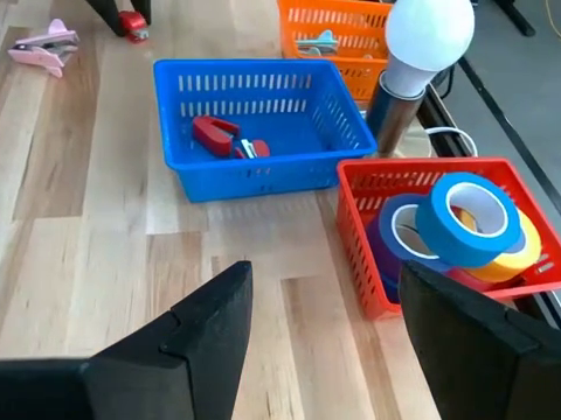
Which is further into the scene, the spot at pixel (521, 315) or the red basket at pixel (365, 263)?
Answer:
The red basket at pixel (365, 263).
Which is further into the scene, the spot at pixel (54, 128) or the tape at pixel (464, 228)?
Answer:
The spot at pixel (54, 128).
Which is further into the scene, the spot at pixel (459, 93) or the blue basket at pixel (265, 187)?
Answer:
The spot at pixel (459, 93).
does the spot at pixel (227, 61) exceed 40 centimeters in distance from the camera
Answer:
No.
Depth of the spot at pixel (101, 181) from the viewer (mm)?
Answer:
Depth: 295 millimeters.
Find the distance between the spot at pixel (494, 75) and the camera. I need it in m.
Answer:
It's about 2.208 meters away.
